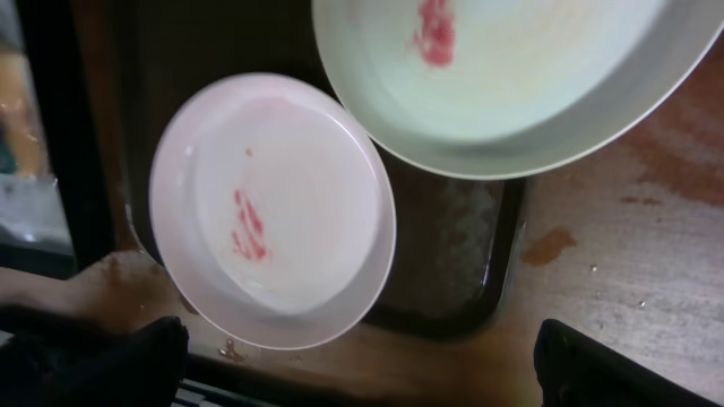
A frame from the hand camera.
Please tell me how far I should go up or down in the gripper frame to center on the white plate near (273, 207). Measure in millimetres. The gripper should go 47 mm down.
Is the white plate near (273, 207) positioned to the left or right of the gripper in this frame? The answer is left.
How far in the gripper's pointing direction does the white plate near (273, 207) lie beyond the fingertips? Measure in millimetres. The white plate near (273, 207): 176 mm.
